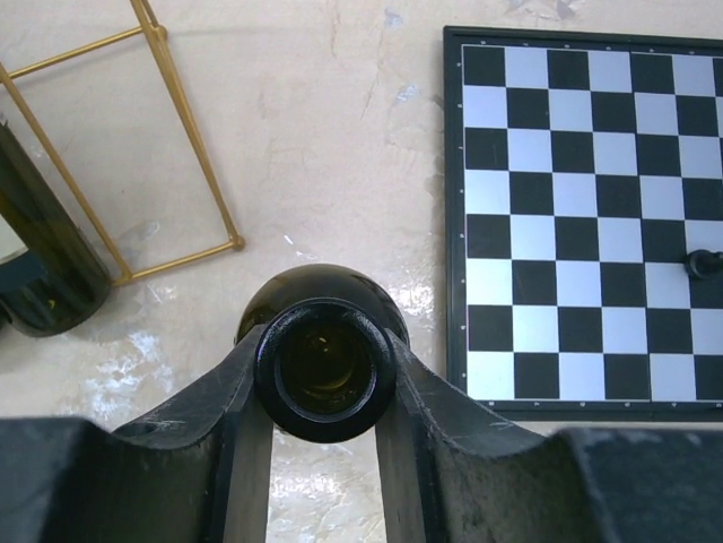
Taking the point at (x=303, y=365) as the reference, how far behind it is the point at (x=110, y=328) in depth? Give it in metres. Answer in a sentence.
Along the optical axis, the point at (x=110, y=328) is offset behind the point at (x=303, y=365) by 0.246m.
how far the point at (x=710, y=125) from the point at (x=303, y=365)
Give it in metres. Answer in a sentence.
Measured in 3D, the distance from the point at (x=710, y=125) to the point at (x=303, y=365) is 0.450m.
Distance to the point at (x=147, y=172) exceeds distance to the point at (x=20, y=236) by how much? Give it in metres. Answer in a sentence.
The range offset of the point at (x=147, y=172) beyond the point at (x=20, y=236) is 0.111m.
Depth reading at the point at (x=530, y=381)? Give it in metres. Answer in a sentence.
The camera sees the point at (x=530, y=381) at a depth of 0.379m.
